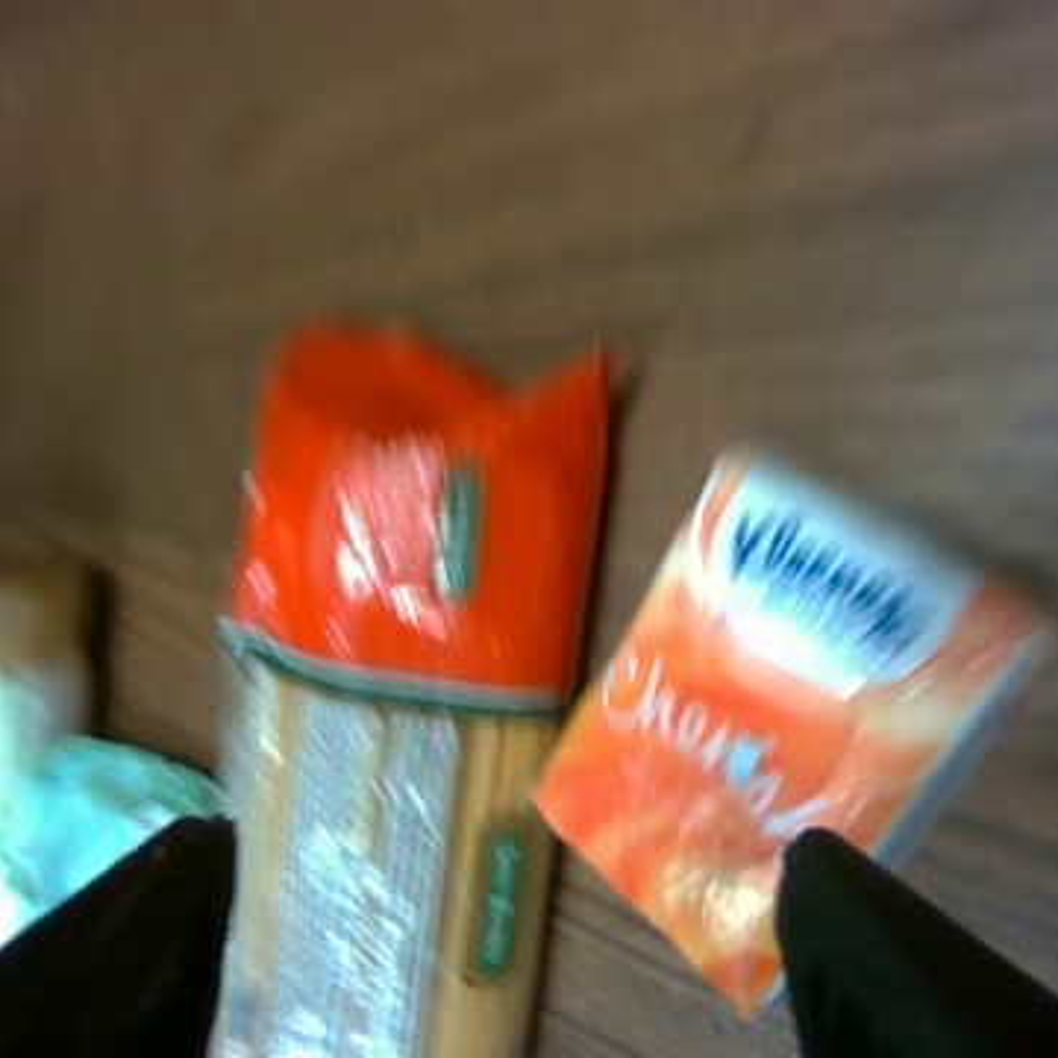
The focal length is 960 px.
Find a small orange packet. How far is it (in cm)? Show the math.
Position in the image: (818, 671)
Endpoints: (629, 630), (922, 830)
Span in pixels = √((922 − 629)² + (830 − 630)²) = 355 px
Actual span ≈ 5.0 cm
Distance from the camera = focal length × actual span / span in pixels = 960 × 5.0 / 355 = 13.5 cm
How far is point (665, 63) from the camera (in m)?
0.180
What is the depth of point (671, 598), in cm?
14.7
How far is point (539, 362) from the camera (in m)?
0.196
